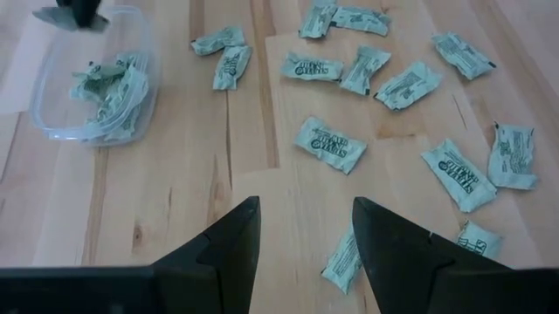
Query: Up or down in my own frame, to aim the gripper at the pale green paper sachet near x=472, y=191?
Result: down
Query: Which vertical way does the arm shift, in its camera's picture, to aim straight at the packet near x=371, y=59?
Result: up
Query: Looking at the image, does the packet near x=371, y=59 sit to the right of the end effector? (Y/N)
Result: Y
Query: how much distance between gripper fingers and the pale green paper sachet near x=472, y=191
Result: 17.6 cm
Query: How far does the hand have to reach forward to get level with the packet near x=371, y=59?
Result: 19.8 cm
